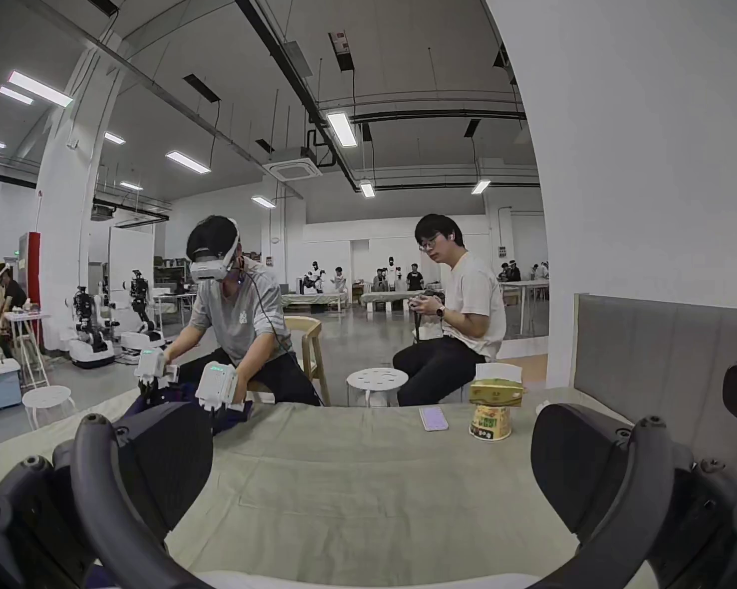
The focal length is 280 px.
Where along the depth axis is the spot at (454, 36), counting from the camera? (in centimeters)
Answer:
about 357 centimetres
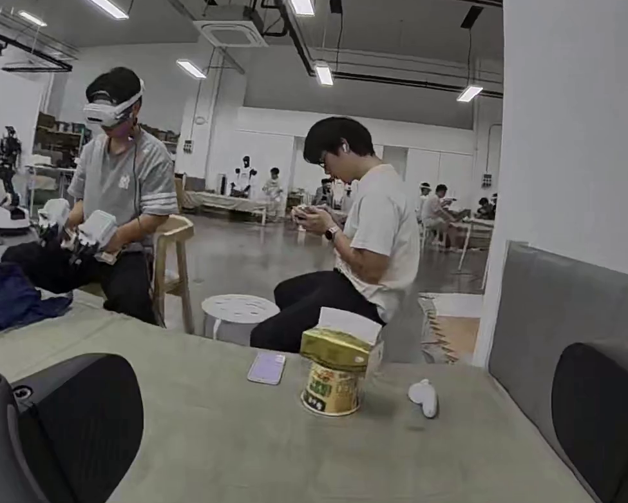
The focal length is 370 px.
Where along the depth axis is the spot at (526, 193), counting from the camera? (in centimeters)
Answer:
about 106 centimetres
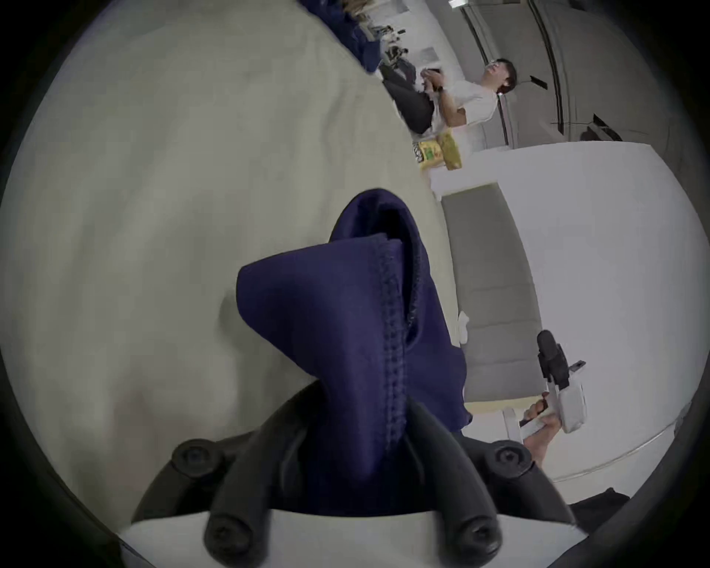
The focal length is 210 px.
Where along the depth axis is the spot at (247, 210), counting from the camera? (in centimeters)
Answer:
about 11 centimetres
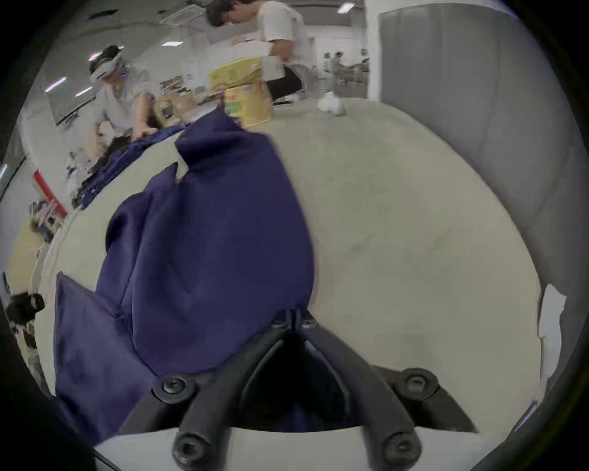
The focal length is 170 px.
Where along the depth axis is the spot at (423, 264), counting from the camera? (in centimeters)
Answer:
about 11 centimetres
